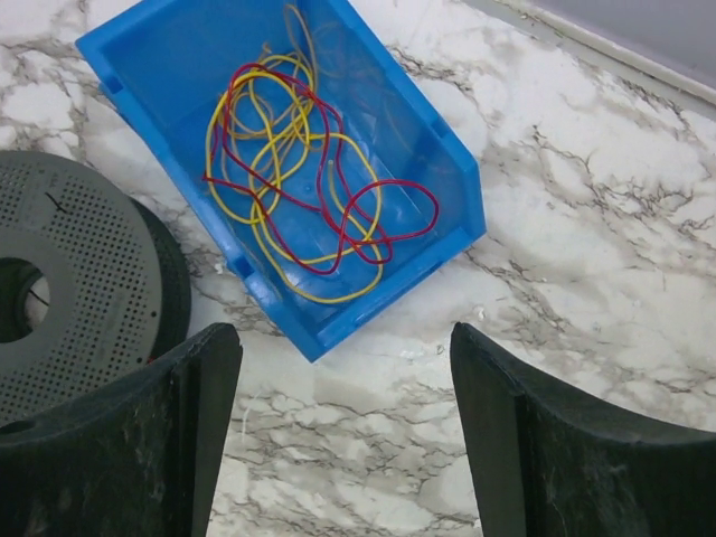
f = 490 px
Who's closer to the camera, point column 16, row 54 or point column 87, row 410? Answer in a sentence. That would be point column 87, row 410.
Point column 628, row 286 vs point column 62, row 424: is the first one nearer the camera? No.
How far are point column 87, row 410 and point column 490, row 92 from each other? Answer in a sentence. The distance is about 410 millimeters.
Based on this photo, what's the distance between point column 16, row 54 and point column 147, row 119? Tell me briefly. 221 millimeters or so.
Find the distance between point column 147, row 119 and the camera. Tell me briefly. Roughly 282 millimeters from the viewpoint.
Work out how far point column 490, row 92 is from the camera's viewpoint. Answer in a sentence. Point column 490, row 92 sits about 417 millimeters away.
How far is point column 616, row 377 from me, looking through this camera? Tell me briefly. About 385 millimeters from the camera.
